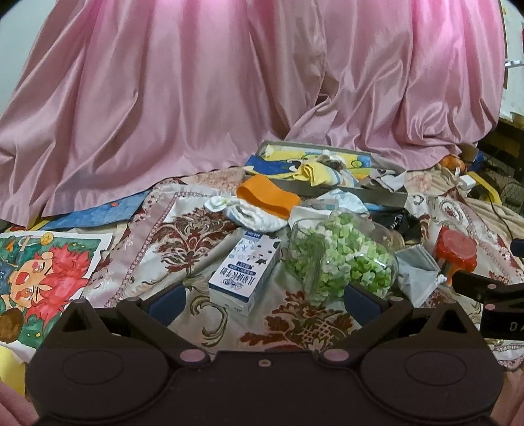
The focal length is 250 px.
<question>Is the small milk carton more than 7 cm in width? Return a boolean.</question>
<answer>False</answer>
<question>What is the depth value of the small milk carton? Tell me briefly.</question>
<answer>About 27.3 cm from the camera.</answer>
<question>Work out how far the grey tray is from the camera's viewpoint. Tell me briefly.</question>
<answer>46.2 cm or so.</answer>
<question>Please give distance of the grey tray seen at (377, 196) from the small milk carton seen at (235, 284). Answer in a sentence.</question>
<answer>I'd say 34.8 cm.</answer>
